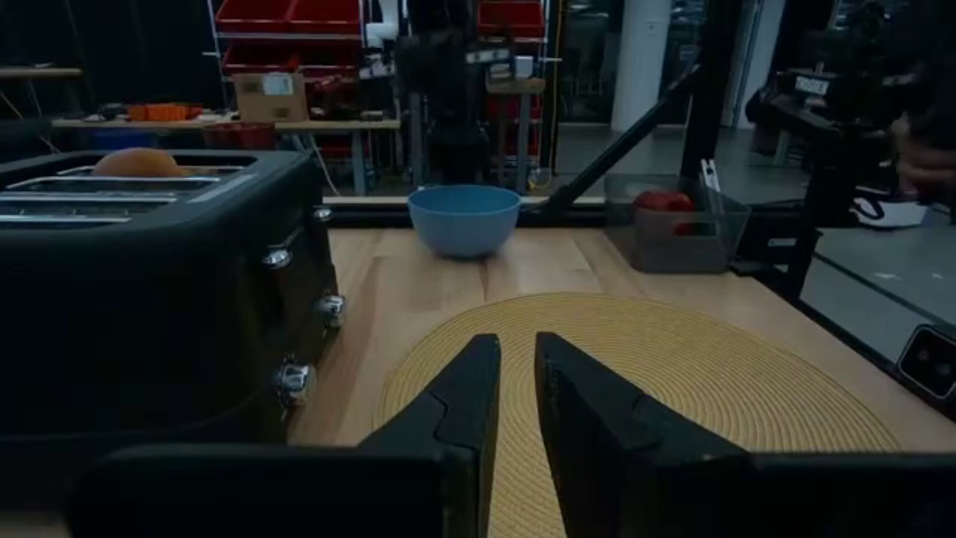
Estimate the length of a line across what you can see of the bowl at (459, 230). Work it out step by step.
True size ≈ 13.0 cm
Edge pixels: (413, 221), (516, 221)
Size in the image = 516 - 413 = 103 px
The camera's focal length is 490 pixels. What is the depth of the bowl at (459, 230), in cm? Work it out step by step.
Depth = focal length × true size / size in the image = 490 × 13.0 / 103 = 61.8 cm
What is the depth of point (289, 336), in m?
0.327
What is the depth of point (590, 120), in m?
5.602
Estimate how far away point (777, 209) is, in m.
0.816
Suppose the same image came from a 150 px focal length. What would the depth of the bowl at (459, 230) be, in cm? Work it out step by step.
Depth = focal length × true size / size in the image = 150 × 13.0 / 103 = 18.9 cm
